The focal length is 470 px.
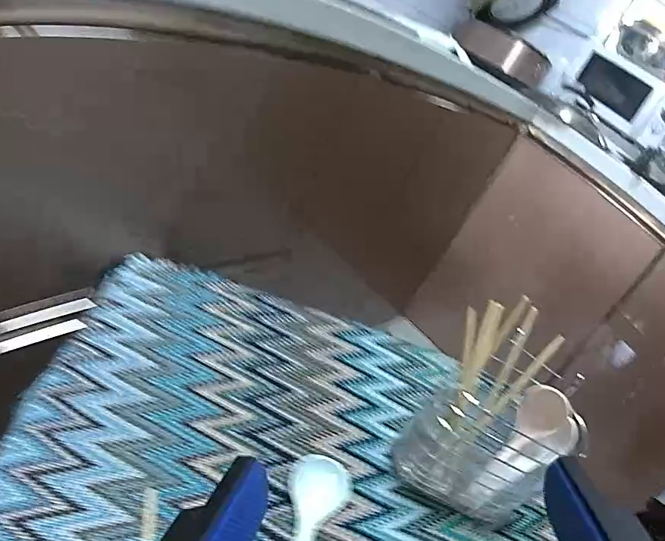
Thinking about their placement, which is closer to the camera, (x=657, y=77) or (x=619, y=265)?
(x=619, y=265)

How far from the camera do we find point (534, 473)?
35.8 cm

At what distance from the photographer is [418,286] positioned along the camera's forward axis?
1.289 m

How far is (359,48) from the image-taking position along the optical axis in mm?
533

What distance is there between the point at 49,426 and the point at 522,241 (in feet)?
3.502

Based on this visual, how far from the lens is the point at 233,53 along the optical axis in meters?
0.436

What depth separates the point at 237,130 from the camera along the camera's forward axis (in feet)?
1.687

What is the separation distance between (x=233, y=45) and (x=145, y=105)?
0.104 meters

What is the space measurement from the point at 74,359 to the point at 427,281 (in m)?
1.043

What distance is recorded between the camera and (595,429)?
101.3 centimetres

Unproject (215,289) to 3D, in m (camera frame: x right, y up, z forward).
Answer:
(-0.137, -0.019, 0.534)

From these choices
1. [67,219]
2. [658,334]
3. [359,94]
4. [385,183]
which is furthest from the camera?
[658,334]

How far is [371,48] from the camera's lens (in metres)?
0.544

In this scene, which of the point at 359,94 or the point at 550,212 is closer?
the point at 359,94

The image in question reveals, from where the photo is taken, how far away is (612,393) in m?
0.976

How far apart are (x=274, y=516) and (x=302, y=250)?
494 mm

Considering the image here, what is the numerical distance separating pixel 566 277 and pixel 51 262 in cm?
105.1

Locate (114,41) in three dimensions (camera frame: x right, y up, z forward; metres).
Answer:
(-0.194, 0.202, 0.339)

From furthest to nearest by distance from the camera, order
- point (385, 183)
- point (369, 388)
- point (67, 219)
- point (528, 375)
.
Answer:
point (385, 183) > point (369, 388) > point (67, 219) > point (528, 375)

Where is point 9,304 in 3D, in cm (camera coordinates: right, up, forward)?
(-35.6, -2.1, 41.9)

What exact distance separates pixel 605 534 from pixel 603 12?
71.53 inches

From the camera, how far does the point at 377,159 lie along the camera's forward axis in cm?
74.8

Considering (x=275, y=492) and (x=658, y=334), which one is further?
(x=658, y=334)
